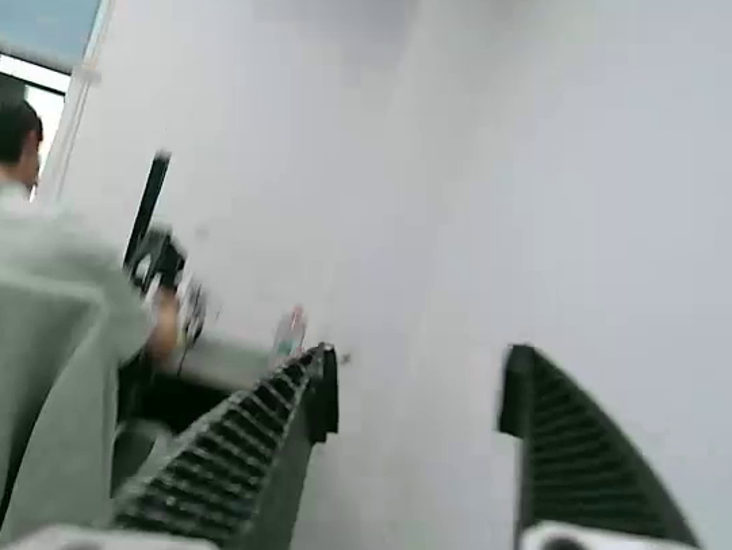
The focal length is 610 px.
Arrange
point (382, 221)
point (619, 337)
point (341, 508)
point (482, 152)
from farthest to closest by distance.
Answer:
point (382, 221), point (341, 508), point (482, 152), point (619, 337)

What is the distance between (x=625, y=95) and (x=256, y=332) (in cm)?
172.4

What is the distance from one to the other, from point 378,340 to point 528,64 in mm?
738

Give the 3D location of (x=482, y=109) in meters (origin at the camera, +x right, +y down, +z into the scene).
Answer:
(0.259, -0.369, 1.350)

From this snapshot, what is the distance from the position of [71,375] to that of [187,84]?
5.509 feet

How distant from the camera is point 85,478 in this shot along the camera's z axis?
89.8cm

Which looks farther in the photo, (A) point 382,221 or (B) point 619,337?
(A) point 382,221

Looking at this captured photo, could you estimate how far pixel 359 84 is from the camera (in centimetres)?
233.7

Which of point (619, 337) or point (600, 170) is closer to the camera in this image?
point (619, 337)

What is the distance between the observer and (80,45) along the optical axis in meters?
2.355

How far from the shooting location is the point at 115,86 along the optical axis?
7.613ft

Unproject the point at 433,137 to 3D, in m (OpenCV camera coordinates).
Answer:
(0.175, -0.355, 1.570)

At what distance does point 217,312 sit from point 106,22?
3.832 ft

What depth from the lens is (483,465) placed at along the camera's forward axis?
101.9cm

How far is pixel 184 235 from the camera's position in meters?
2.332

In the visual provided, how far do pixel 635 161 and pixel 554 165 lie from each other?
7.81 inches

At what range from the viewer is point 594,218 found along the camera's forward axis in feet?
2.960

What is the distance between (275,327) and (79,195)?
886 mm

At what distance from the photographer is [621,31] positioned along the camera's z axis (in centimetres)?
95.1

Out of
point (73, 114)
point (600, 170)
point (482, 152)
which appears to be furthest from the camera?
point (73, 114)

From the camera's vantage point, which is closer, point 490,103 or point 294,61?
point 490,103

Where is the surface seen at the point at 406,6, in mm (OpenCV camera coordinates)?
(156, -1037, 2337)

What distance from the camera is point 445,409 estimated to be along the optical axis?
1.172 m
